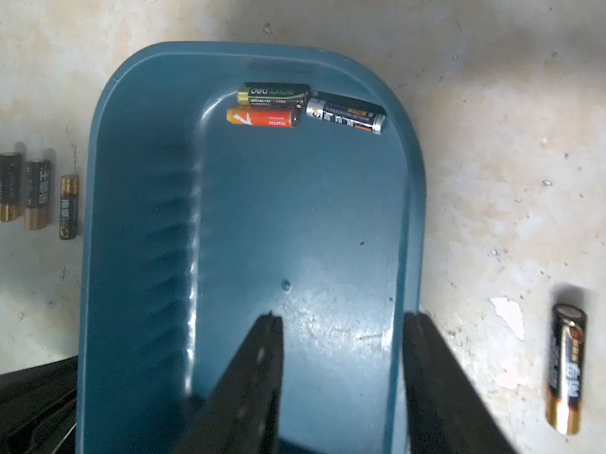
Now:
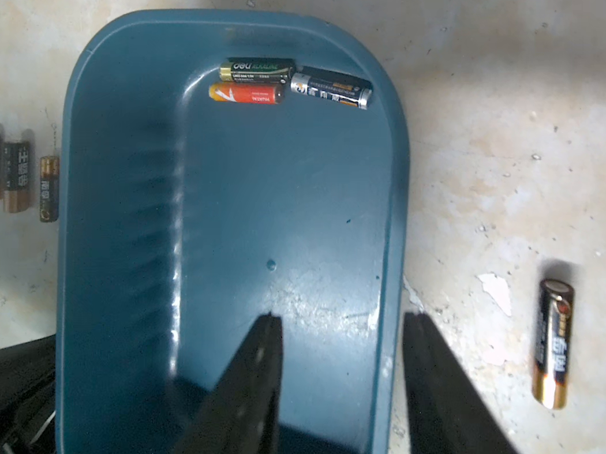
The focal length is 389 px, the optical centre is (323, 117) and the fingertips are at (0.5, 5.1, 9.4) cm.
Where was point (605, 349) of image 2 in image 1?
out of view
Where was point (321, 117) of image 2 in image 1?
[335, 140]
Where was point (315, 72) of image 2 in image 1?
[330, 98]
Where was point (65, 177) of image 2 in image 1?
[90, 198]
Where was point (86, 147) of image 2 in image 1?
[110, 169]
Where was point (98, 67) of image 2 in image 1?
[124, 94]
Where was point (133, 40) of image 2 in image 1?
[156, 68]
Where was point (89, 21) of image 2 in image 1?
[110, 44]
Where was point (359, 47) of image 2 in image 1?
[373, 78]
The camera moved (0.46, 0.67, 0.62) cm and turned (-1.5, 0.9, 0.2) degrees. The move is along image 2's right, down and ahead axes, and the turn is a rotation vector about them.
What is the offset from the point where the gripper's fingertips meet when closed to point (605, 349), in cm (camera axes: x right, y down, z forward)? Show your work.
In image 1: out of view, so can't triangulate
Depth by eye ≈ 17.2 cm
Right of the camera ≈ 12.5 cm
Down from the camera ≈ 9.6 cm
Offset = (right, down, depth) - fingertips = (12.5, 9.6, 17.2) - (0.5, 5.1, 9.4) = (12.0, 4.5, 7.8) cm
Between the fingers? no
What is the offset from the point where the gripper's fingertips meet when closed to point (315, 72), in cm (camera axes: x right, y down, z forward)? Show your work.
In image 1: (330, 98)
Lens distortion: small, but non-square pixels can throw off triangulation
Depth by eye ≈ 20.3 cm
Right of the camera = (x - centre x) · depth / focal length = (315 - 323) · 20.3 / 389 = -0.4 cm
Down from the camera = (y - centre y) · depth / focal length = (72 - 117) · 20.3 / 389 = -2.3 cm
Offset = (right, down, depth) - fingertips = (-0.4, -2.3, 20.3) - (0.5, 5.1, 9.4) = (-0.9, -7.4, 10.9) cm
Between the fingers? no
